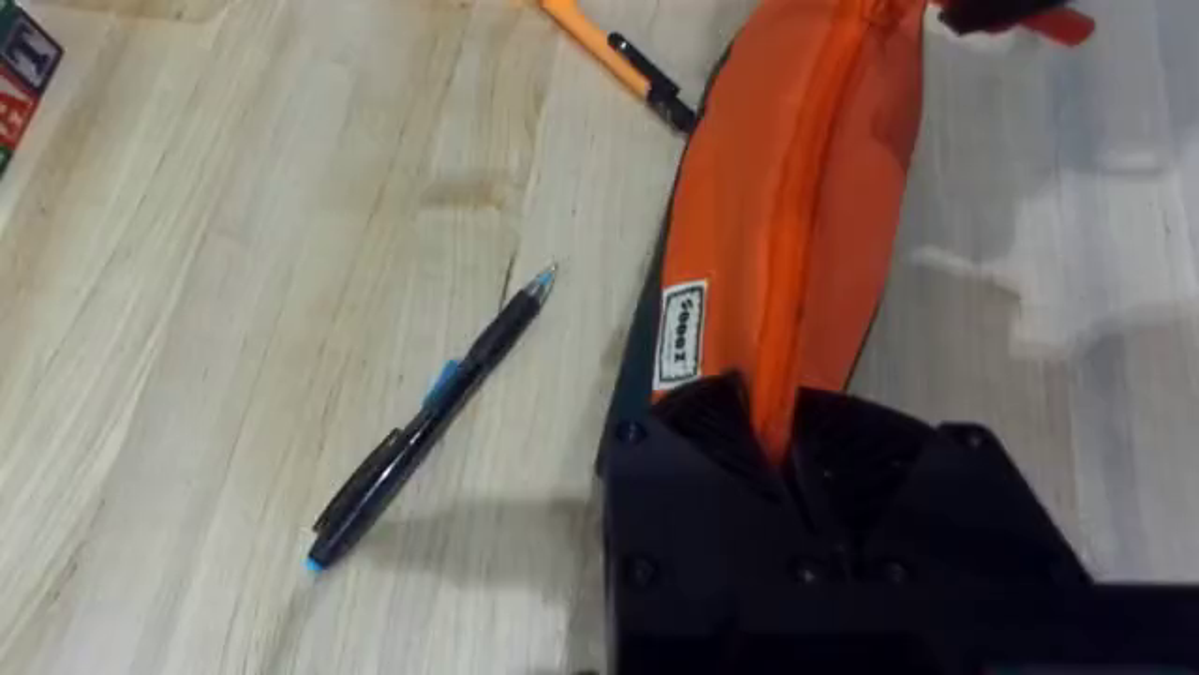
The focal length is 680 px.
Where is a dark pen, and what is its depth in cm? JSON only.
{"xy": [428, 417], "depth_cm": 26.0}
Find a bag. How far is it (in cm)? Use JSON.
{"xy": [797, 207], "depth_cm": 18.7}
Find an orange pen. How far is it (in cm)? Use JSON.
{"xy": [611, 45], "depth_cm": 32.0}
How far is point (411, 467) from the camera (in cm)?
25.9
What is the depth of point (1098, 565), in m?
0.244
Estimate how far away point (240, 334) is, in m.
0.283
